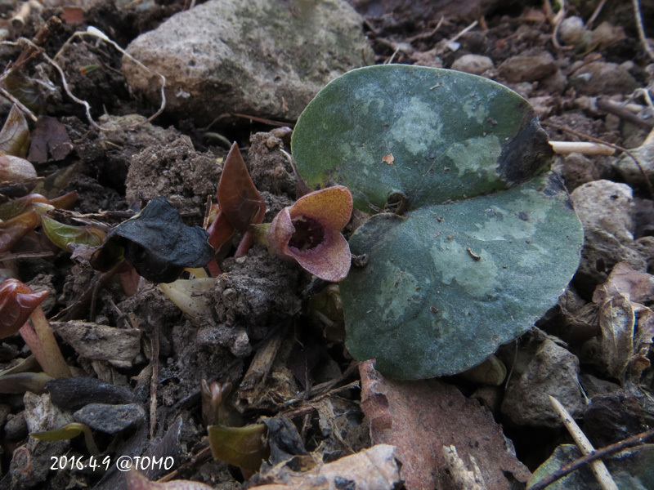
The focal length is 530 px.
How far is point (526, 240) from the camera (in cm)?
10.8
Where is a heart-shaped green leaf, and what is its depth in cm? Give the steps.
Position in the image: (447, 210)
Opposite edges: (393, 65), (484, 357)
Size in pixels = √((484 − 393)² + (357 − 65)²) = 306 px
Physical size ≈ 6.5 cm
Distance from the camera = focal length × physical size ÷ size in pixels = 530 × 6.5 ÷ 306 = 11.3 cm
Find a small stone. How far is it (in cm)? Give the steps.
Position in the image: (543, 385)
Opposite edges: (517, 424), (571, 354)
Size in pixels = √((571 − 517)² + (424 − 354)²) = 88 px
Physical size ≈ 1.7 cm
Distance from the camera = focal length × physical size ÷ size in pixels = 530 × 1.7 ÷ 88 = 10.2 cm
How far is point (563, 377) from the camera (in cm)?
10.2
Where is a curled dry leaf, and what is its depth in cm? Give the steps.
Position in the image: (155, 243)
Opposite edges: (100, 247), (208, 242)
Size in pixels = √((208 − 100)² + (247 − 242)²) = 108 px
Physical size ≈ 2.0 cm
Distance from the camera = focal length × physical size ÷ size in pixels = 530 × 2.0 ÷ 108 = 9.8 cm
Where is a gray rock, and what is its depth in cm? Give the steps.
Position in the image: (605, 231)
Opposite edges: (603, 282), (606, 180)
Size in pixels = √((606 − 603)² + (282 − 180)²) = 102 px
Physical size ≈ 2.5 cm
Distance from the camera = focal length × physical size ÷ size in pixels = 530 × 2.5 ÷ 102 = 13.0 cm
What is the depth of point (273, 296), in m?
0.10
